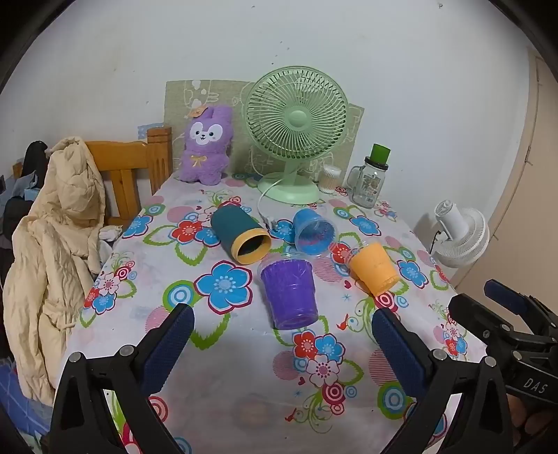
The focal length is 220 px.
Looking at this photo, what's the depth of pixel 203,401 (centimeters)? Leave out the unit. 16.9
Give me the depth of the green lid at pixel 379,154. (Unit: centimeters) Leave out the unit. 50.7
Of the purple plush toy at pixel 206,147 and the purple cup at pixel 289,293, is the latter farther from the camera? No
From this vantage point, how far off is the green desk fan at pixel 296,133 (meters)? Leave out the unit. 0.386
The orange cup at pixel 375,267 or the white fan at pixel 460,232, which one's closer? orange cup
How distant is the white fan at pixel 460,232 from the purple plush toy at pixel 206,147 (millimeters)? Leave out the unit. 937
